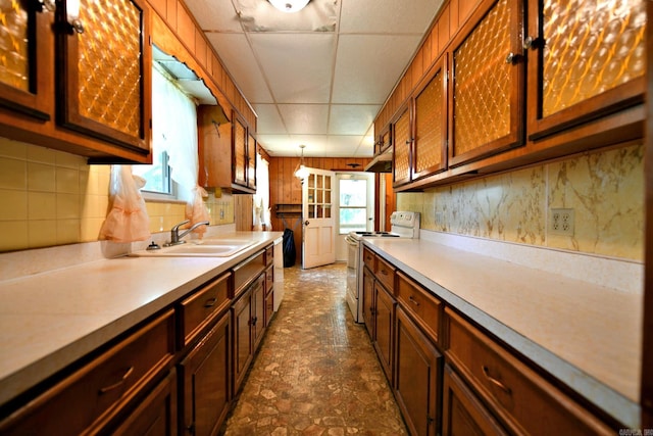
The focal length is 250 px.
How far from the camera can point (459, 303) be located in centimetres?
77

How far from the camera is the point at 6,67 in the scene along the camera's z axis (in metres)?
0.65

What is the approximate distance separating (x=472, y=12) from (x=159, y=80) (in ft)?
6.11

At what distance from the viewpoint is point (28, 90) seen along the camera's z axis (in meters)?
0.69

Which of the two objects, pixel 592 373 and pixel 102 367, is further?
pixel 102 367

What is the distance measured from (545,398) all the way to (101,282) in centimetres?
126

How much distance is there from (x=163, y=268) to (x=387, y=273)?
1.22 m

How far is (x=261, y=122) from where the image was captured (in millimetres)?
3467

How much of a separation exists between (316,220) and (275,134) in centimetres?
182

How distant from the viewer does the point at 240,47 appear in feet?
6.27

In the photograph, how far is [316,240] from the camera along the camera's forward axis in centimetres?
507

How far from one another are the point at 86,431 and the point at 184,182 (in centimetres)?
175

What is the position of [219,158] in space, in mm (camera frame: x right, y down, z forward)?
(-941, -522, 2244)

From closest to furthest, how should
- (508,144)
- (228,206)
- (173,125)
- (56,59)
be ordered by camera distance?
(56,59) → (508,144) → (173,125) → (228,206)

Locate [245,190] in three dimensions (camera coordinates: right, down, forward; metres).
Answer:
(-0.87, -0.30, 2.74)

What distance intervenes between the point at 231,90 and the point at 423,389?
8.61 ft

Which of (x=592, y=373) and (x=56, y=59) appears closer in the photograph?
(x=592, y=373)

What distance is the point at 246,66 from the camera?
2156mm

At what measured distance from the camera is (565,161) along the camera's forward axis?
102 centimetres

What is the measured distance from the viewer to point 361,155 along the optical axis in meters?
5.43

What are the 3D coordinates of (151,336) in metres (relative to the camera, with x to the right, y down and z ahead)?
(-0.50, 0.34, 0.73)

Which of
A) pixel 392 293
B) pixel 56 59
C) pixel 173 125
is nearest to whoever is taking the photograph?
pixel 56 59

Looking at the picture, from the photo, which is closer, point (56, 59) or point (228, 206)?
point (56, 59)
